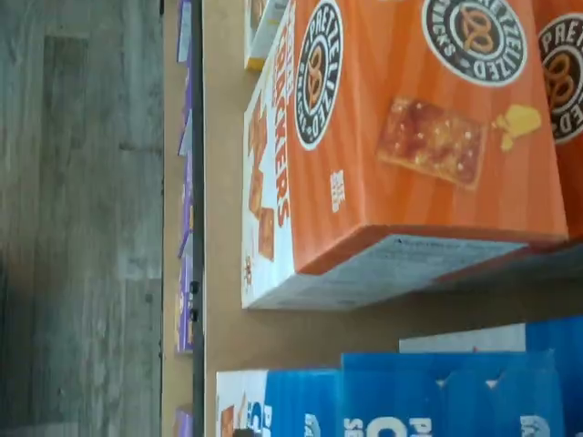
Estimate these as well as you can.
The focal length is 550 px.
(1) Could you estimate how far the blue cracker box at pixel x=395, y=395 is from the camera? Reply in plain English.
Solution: 6.7 in or so.
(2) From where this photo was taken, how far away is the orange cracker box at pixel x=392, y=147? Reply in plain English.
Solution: Close to 6.6 in.
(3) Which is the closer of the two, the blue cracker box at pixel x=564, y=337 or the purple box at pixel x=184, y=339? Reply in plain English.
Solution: The blue cracker box.
